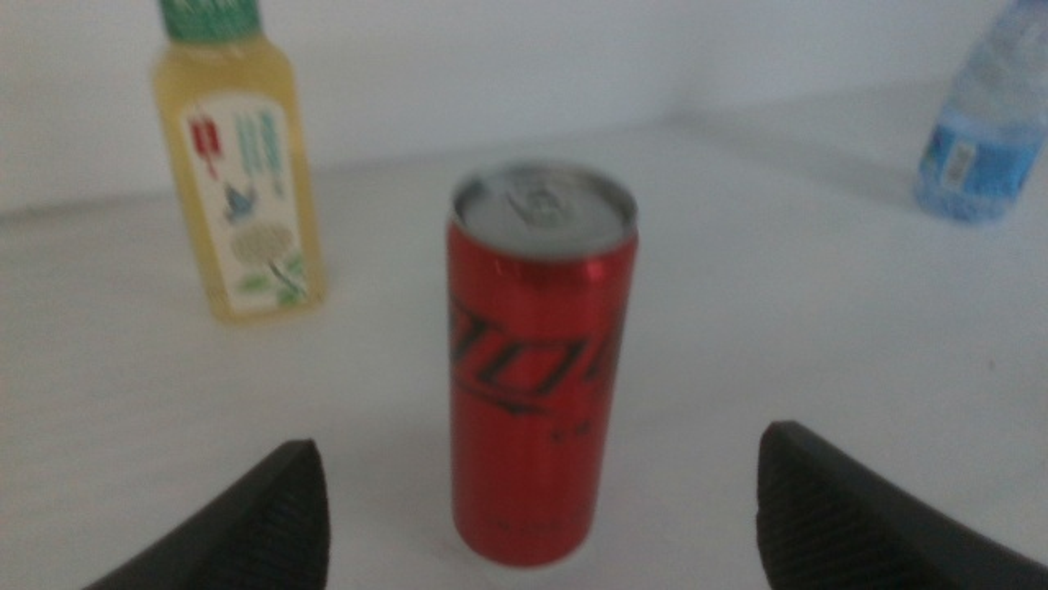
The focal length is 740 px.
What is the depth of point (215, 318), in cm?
39.5
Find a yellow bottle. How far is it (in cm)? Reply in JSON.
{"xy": [223, 81], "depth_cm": 31.7}
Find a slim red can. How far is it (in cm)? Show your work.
Pixel: (544, 218)
Opposite edges: (451, 364), (616, 364)
Size in pixels = 616 − 451 = 165 px
Actual size ≈ 5.1 cm
Distance = focal length × actual size ÷ size in pixels = 740 × 5.1 ÷ 165 = 22.9 cm
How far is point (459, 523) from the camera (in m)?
0.283
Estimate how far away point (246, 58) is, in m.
0.320
